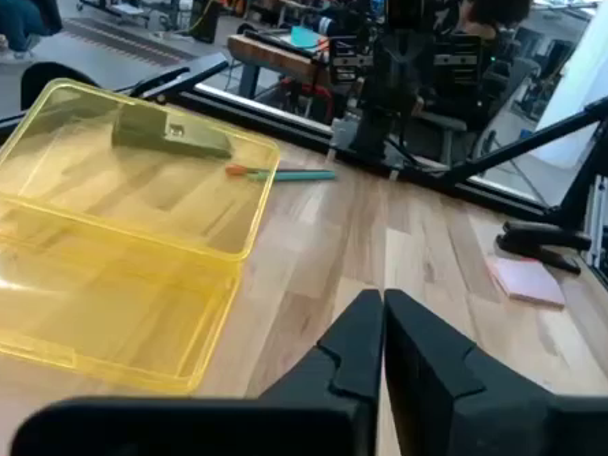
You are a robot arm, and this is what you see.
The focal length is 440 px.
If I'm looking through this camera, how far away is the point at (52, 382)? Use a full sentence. The point at (52, 382) is at a depth of 25.3 cm.
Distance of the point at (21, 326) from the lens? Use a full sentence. The distance from the camera to the point at (21, 326) is 28.2 cm.
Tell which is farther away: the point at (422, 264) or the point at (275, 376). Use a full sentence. Given the point at (422, 264) and the point at (275, 376), the farther one from the lens is the point at (422, 264).
